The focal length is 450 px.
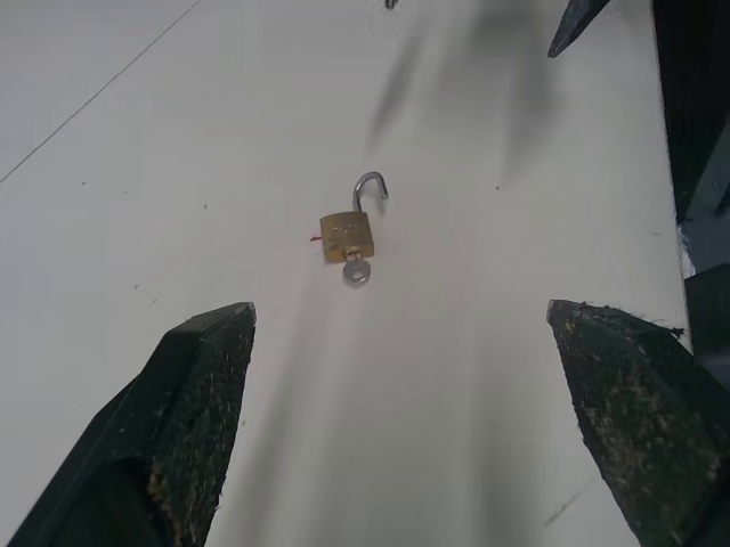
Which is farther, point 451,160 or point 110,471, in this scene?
point 451,160

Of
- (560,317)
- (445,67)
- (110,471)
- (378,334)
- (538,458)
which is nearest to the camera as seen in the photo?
(110,471)

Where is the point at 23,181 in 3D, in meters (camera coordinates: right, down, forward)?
(-0.211, -0.058, 0.275)

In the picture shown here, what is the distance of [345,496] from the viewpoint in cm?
15.1

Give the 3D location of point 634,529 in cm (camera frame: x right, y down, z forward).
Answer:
(4.4, 4.2, 7.3)

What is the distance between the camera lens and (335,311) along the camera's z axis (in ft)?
0.640

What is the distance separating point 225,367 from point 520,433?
0.377 feet

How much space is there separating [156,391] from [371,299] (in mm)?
136

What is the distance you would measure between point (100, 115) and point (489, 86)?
266mm

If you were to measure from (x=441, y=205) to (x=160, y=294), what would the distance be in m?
0.141

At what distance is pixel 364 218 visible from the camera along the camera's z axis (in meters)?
0.214

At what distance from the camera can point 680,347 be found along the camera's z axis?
7.0cm

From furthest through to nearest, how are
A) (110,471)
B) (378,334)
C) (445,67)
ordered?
(445,67)
(378,334)
(110,471)

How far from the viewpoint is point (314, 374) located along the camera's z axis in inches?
7.03

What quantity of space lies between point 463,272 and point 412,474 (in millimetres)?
87

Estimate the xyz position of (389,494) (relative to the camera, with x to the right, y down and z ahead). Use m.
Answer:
(0.008, 0.073, 0.149)

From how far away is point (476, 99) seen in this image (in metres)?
0.273

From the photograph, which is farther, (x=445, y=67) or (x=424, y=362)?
(x=445, y=67)

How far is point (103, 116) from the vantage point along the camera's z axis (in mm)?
312

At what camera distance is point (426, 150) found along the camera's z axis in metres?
0.249

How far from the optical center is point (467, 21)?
0.330m

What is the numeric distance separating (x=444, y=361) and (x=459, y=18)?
0.277 metres

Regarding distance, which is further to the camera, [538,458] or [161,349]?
[538,458]
